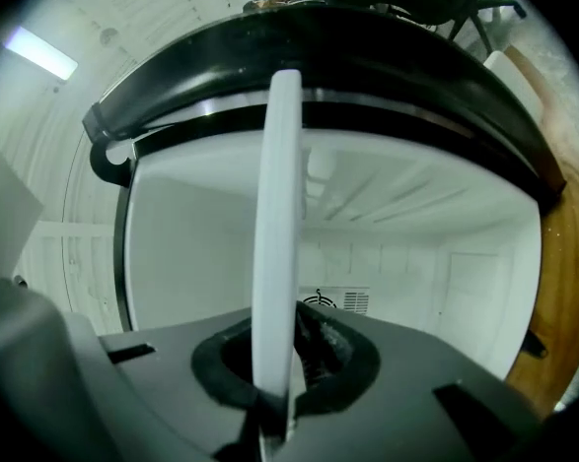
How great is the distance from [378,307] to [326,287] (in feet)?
0.386

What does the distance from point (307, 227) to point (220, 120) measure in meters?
0.211

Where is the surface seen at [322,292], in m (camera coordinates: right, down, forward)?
(0.060, 0.113, 0.260)

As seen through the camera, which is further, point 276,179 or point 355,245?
point 355,245

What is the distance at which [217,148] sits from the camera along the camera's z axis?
90mm

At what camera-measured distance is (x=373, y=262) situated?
0.845 ft

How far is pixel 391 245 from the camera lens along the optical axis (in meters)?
0.245

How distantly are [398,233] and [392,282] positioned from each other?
97mm

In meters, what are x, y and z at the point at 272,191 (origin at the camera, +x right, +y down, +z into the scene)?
(-0.007, -0.016, 0.060)

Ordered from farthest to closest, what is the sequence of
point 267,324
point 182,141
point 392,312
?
1. point 392,312
2. point 182,141
3. point 267,324

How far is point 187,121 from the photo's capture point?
88 mm

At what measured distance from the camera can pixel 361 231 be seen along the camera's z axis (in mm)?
253

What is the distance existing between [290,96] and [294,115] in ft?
0.049

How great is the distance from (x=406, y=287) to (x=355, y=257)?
13.3cm

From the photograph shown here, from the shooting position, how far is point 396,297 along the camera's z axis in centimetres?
25.0

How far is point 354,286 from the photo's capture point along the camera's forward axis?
0.259 m

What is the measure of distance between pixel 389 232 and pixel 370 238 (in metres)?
0.038

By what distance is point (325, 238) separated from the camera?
0.269m

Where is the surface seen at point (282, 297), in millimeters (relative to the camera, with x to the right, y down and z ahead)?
(-3, 27, 58)

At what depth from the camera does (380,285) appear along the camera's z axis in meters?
0.256

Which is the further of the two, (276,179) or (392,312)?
(392,312)

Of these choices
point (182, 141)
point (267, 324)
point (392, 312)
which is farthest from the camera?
point (392, 312)
